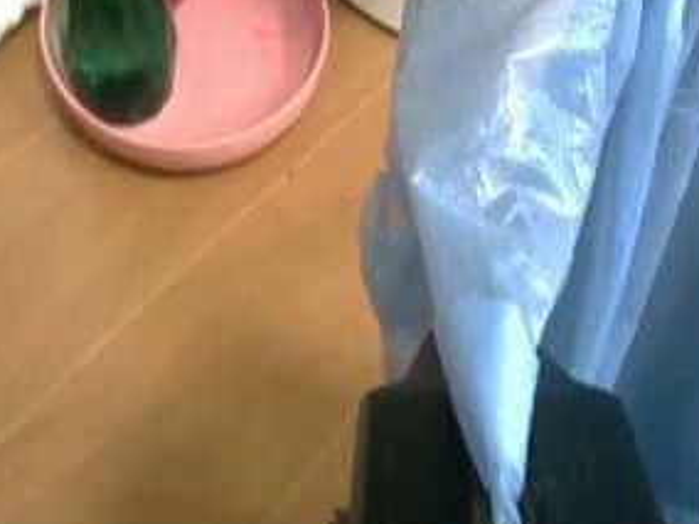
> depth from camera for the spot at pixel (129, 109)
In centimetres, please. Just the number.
59.6
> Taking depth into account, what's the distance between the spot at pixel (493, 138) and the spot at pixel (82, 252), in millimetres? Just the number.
479
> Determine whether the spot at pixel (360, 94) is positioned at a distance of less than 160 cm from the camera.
Yes
